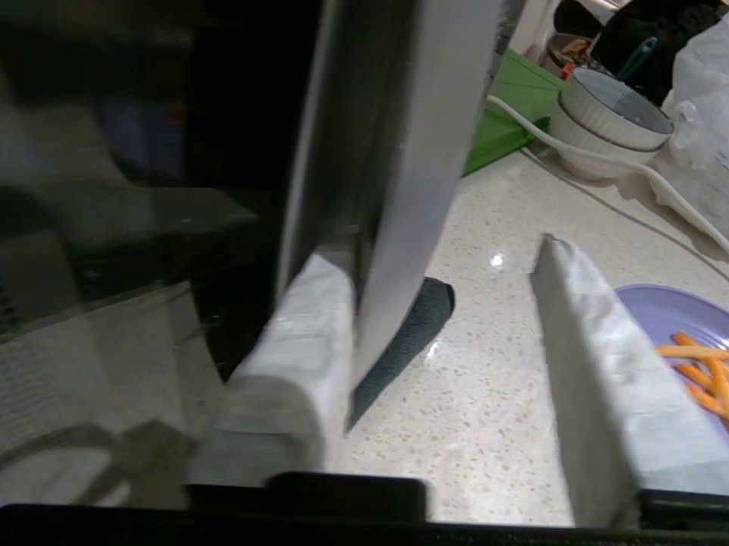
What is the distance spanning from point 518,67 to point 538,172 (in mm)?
177

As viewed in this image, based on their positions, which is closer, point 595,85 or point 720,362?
point 720,362

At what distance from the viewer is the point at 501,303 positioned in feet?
1.098

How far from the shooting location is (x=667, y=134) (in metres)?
0.425

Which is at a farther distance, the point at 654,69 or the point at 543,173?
the point at 654,69

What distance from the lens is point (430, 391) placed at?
0.276 meters

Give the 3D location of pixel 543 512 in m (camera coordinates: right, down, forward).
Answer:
(0.091, 0.122, 0.241)

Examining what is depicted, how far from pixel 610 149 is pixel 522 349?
0.761ft

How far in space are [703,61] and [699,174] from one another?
0.099 m

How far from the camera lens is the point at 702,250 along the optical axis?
0.444m

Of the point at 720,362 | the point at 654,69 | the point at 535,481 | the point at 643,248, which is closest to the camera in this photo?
the point at 535,481

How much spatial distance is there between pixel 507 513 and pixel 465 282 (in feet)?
0.503

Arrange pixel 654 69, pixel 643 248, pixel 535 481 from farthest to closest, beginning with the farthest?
pixel 654 69 → pixel 643 248 → pixel 535 481

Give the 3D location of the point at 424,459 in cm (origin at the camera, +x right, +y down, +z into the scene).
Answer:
(3.1, 9.6, 24.8)

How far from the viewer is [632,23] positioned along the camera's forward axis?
33.81 inches

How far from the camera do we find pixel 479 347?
30.4 centimetres

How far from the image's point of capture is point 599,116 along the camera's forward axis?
1.356 feet

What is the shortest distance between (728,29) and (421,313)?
0.390m

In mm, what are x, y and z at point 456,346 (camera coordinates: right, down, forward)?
(57, 46, 301)

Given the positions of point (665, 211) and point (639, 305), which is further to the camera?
point (665, 211)

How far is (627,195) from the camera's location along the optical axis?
1.568 ft

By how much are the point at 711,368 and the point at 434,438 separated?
218 millimetres

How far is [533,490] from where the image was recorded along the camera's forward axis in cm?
24.8
